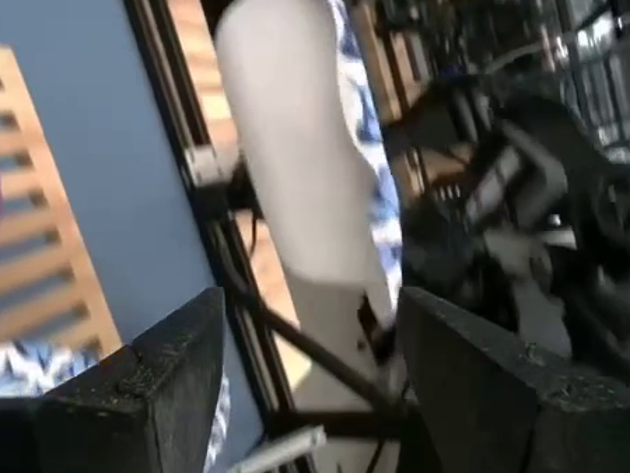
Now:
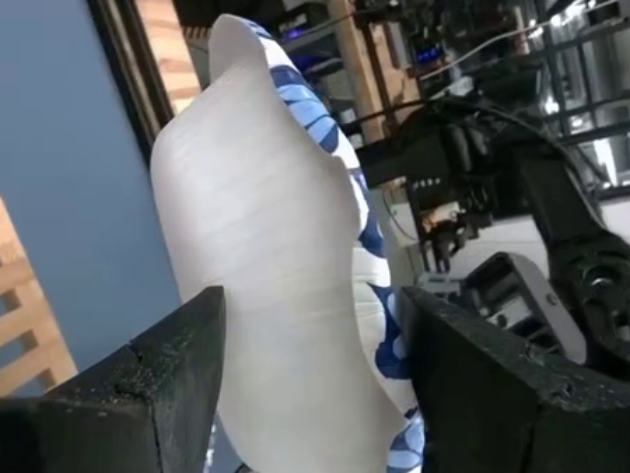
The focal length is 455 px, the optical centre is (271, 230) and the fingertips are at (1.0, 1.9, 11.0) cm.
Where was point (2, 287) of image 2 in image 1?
[46, 224]
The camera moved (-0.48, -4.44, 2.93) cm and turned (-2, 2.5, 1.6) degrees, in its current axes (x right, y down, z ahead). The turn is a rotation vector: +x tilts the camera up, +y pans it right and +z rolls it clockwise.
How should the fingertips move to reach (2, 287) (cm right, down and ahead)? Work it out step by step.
Match in image 1: (46, 224)
Lens distortion: small
Corrected for the turn = (46, 224) rotated by (2, -2.5, -1.6) degrees = (20, 214)
Shift in y = 214 - 287 = -73 px
Pixels from centre = 214 - 230 = -16 px
Depth = (focal length · move down - pixels from centre · move ahead) / shift = (455 · (-4.44) - (-16) · 2.93) / (-73) = (-2020.2 - (-46.88)) / (-73) = -1973.32 / (-73) = 27.0 cm
Right of the camera = (x - centre x) · depth / focal length = (2 - 271) · 27.0 / 455 = -16.0 cm
Down from the camera = (y - centre y) · depth / focal length = (287 - 230) · 27.0 / 455 = 3.4 cm
Offset = (right, down, depth) - fingertips = (-16.0, 3.4, 27.0) - (1.0, 1.9, 11.0) = (-17.0, 1.5, 16.0) cm
Between the fingers? no
